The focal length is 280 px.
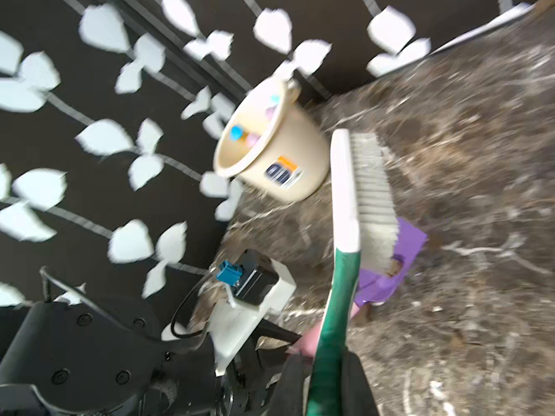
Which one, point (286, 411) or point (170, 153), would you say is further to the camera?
point (170, 153)

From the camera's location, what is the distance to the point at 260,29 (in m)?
0.69

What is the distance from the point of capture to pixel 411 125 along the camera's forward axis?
0.48m

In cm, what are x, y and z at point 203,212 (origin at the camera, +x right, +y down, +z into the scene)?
(-21.2, 1.1, 89.0)

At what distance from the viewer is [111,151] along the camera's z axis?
0.76 m

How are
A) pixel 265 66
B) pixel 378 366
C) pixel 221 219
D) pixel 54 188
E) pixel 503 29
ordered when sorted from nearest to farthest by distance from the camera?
1. pixel 378 366
2. pixel 503 29
3. pixel 54 188
4. pixel 265 66
5. pixel 221 219

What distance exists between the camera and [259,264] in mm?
230

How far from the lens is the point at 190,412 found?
23.6cm

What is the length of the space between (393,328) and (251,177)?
0.35m

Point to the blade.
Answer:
(408, 247)

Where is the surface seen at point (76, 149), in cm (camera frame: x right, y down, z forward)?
(-45.1, -12.7, 72.1)

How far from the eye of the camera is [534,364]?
24.5 cm

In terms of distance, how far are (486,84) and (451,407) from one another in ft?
1.41

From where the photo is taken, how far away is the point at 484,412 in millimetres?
261

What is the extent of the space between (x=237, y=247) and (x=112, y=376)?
594mm

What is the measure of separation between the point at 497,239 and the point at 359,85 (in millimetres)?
523

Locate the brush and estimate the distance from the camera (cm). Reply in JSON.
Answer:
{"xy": [345, 207], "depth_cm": 12.7}

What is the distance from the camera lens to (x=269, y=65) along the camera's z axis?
2.548 ft

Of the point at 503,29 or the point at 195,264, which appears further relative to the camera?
the point at 195,264
